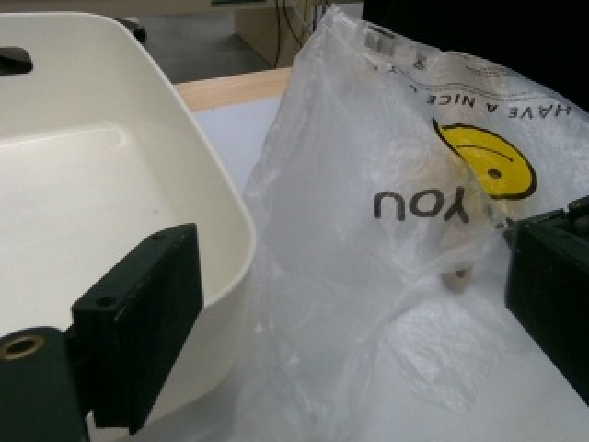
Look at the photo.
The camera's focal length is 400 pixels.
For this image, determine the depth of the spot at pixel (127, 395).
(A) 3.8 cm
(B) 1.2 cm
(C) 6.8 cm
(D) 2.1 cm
C
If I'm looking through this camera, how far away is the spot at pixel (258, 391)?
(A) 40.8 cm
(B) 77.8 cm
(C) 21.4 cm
C
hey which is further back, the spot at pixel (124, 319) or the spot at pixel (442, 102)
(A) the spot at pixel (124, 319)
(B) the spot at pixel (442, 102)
B
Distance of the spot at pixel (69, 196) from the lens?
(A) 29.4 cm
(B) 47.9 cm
A
